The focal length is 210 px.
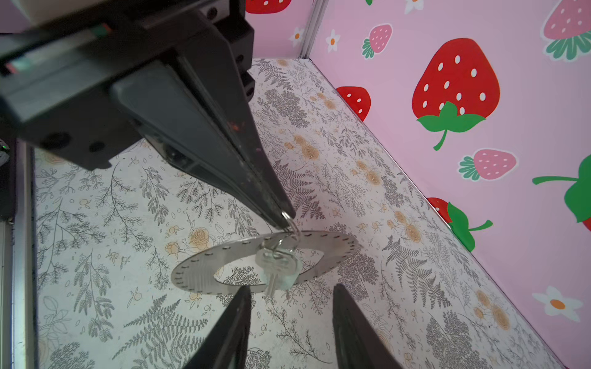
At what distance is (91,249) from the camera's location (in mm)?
281

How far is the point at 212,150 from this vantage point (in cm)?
8.1

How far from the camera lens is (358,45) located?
632mm

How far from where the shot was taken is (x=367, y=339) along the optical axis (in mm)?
64

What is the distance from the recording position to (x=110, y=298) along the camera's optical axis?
261 millimetres

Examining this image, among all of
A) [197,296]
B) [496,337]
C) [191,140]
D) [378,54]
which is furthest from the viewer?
[378,54]

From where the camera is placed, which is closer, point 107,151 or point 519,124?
point 107,151

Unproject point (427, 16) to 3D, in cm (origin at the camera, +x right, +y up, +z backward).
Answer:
(31.3, 35.3, -47.9)

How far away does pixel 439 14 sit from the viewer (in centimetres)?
46.0

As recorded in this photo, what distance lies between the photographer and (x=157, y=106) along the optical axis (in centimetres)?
7.2

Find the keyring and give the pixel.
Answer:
(198, 271)

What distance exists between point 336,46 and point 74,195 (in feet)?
2.47

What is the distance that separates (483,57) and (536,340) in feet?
1.79

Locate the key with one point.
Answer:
(274, 263)

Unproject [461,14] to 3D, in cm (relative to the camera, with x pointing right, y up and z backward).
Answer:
(35.3, 32.2, -43.1)

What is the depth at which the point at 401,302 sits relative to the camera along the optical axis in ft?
1.23

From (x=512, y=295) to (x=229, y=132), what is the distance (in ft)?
2.31

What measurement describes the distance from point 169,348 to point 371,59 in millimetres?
741

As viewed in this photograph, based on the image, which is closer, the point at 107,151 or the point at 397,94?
the point at 107,151
